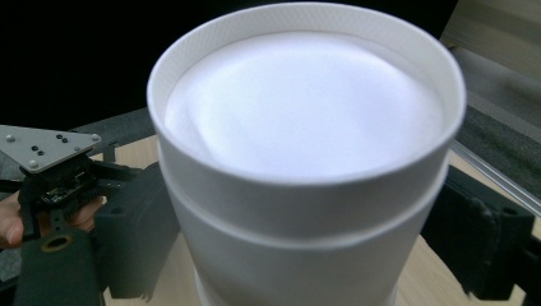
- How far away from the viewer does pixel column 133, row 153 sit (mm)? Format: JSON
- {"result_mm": 496}
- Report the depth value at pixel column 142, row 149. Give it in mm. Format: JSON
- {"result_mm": 501}
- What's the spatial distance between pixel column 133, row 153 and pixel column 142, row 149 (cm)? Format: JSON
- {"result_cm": 1.6}
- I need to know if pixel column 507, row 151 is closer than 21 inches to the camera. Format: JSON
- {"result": false}
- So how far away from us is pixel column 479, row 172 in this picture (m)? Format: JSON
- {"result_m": 0.431}
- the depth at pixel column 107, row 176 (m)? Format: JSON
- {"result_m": 0.304}
